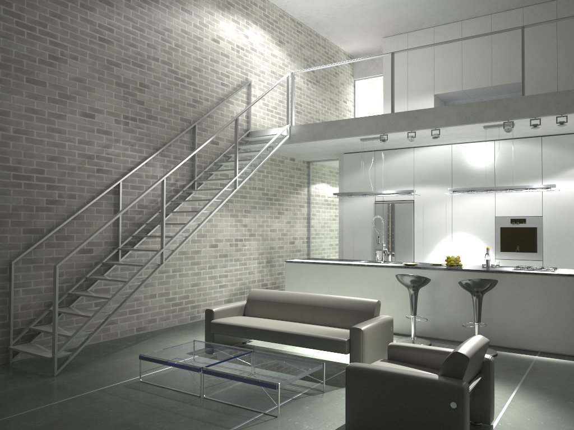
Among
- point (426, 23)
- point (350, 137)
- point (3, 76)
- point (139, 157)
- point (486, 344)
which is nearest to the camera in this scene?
point (486, 344)

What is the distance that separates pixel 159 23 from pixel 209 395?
5.50 metres

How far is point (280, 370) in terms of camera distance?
4.38m

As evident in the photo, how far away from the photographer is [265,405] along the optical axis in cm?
425

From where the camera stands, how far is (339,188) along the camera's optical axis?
981 centimetres

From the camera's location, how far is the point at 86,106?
21.0 feet

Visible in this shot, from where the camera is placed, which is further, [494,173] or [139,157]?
[494,173]

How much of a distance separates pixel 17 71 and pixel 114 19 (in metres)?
1.66

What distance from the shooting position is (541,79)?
9795mm

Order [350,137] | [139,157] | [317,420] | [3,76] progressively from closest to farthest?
[317,420] → [3,76] → [139,157] → [350,137]

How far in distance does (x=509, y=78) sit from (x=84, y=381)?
373 inches

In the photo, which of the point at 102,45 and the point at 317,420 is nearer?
the point at 317,420

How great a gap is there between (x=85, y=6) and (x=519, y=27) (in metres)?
5.73

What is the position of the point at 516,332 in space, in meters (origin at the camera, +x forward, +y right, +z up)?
(6.26, 2.89, -1.48)

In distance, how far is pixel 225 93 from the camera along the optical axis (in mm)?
8679

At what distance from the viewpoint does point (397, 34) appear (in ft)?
37.7

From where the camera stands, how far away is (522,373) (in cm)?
521

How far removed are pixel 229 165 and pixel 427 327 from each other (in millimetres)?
4262

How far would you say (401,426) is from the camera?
3.30m

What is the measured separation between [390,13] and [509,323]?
22.7 ft

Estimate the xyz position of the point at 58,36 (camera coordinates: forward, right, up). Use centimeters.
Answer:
(608, -279, 219)

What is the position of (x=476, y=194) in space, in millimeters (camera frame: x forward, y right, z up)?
(8381, 3199, 345)

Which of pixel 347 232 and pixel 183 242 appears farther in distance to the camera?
pixel 347 232
